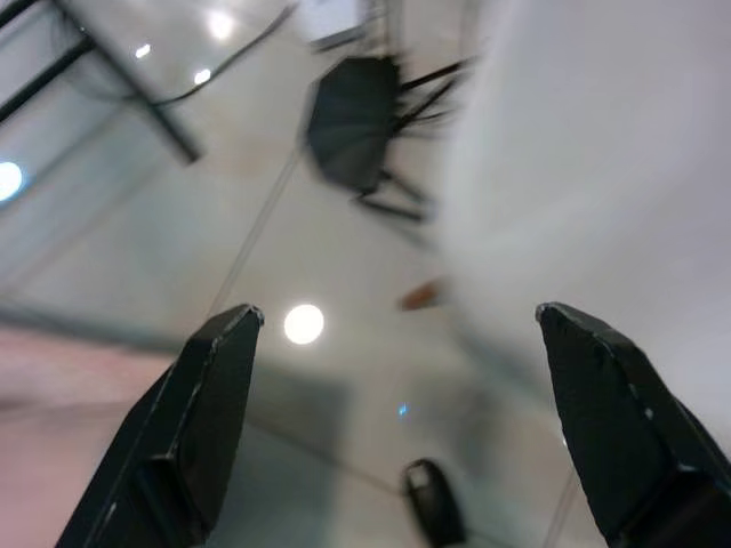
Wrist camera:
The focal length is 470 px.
From where the picture was taken, the point at <26, 102> is about 88.4 centimetres away.
The estimated distance from the point at <554, 507> to the point at <308, 110> is 78.4 centimetres.
Measured in 3D, the distance from the point at <233, 209> to the point at <216, 505> is 79.8 centimetres.
